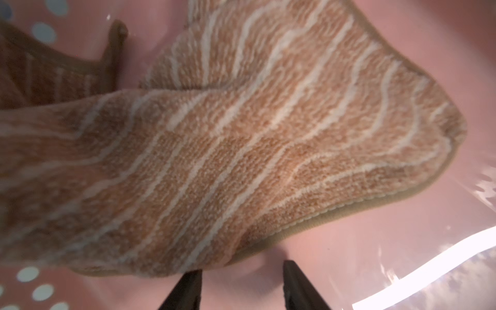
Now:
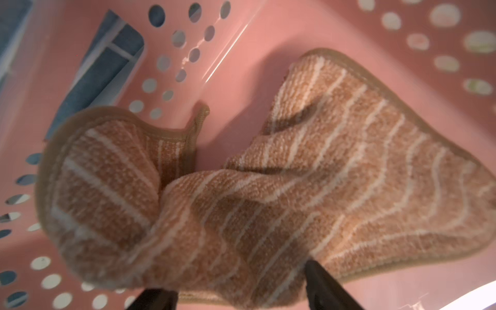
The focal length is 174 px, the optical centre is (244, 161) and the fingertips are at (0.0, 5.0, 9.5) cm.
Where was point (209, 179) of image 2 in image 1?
[101, 103]
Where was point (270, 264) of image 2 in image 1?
[192, 219]
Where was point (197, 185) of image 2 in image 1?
[84, 113]
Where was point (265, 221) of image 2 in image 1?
[185, 163]
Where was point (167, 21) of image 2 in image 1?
out of view
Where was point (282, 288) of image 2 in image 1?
[203, 244]
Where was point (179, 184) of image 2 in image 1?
[52, 109]
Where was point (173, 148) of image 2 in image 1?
[80, 81]
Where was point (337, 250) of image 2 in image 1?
[274, 196]
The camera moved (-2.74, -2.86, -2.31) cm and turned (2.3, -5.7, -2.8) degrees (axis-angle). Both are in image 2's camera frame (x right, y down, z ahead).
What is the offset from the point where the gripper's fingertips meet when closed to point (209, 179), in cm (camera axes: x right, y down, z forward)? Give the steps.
In image 1: (101, 103)
Lens distortion: small
With the camera's turn undone = (101, 103) rotated by (-2.3, 5.7, 2.8) degrees = (132, 109)
Disparity in x = 132 - 209 = -77 px
Pixels from centre = 132 - 244 = -112 px
Depth = (focal length · move right - pixels from centre · move ahead) / disparity = (174 · (-2.74) - (-112) · (-2.31)) / (-77) = (-476.76 - 258.72) / (-77) = -735.48 / (-77) = 9.6 cm
Right of the camera = (x - centre x) · depth / focal length = (209 - 244) · 9.6 / 174 = -1.9 cm
Down from the camera = (y - centre y) · depth / focal length = (179 - 161) · 9.6 / 174 = 1.0 cm
Offset = (right, down, depth) - fingertips = (-1.9, 1.0, 9.6) - (0.0, 5.0, 9.5) = (-1.9, -4.0, 0.1) cm
Would the fingertips close on that exact spot? no
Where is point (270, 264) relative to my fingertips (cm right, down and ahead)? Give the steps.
In image 1: (192, 219)
Lens distortion: small
With the camera's turn undone = (192, 219) rotated by (-2.3, 5.7, 2.8) degrees = (207, 223)
Disparity in x = 207 - 270 = -63 px
Pixels from centre = 207 - 244 = -37 px
Depth = (focal length · move right - pixels from centre · move ahead) / disparity = (174 · (-2.74) - (-37) · (-2.31)) / (-63) = (-476.76 - 85.47) / (-63) = -562.23 / (-63) = 8.9 cm
Right of the camera ≈ 1.4 cm
Down from the camera ≈ 5.0 cm
Offset = (right, down, depth) - fingertips = (1.4, 5.0, 8.9) - (0.0, 5.0, 9.5) = (1.4, 0.0, -0.6) cm
Would the fingertips close on that exact spot? yes
